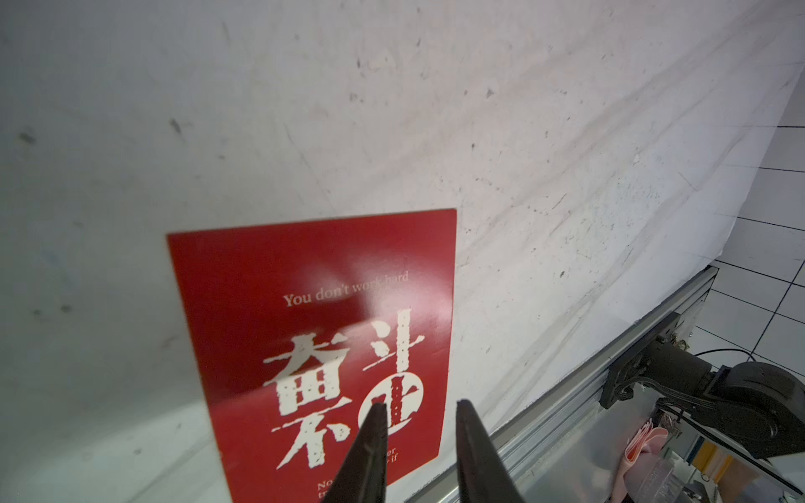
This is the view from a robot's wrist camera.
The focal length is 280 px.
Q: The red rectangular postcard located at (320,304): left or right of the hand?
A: left
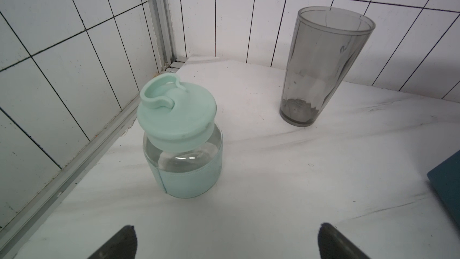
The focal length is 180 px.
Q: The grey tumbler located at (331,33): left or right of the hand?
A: right
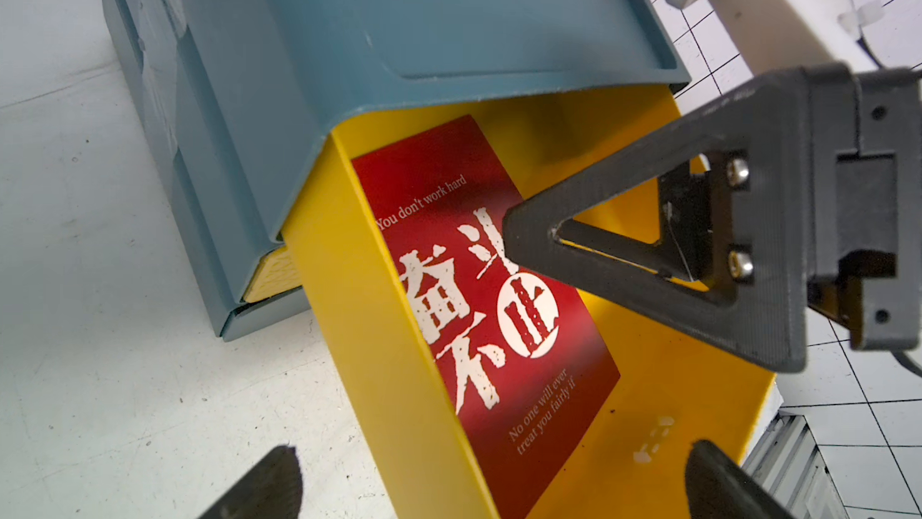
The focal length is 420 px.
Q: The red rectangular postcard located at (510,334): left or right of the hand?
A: right
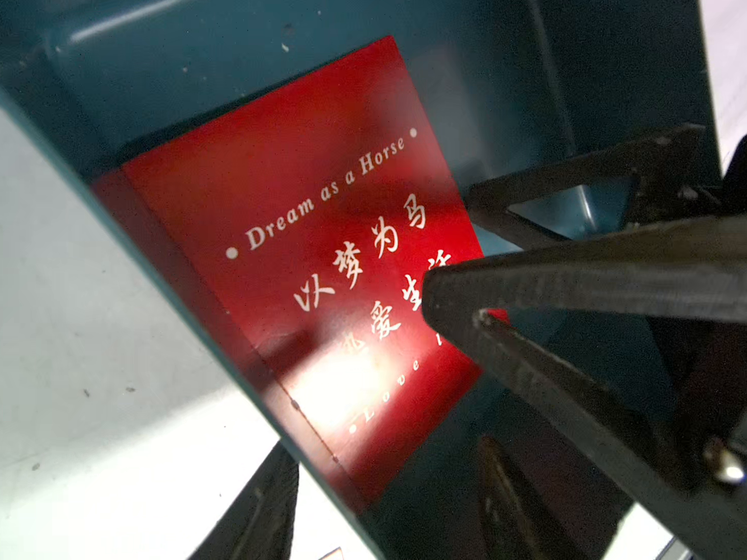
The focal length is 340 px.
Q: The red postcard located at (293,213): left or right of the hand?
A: left
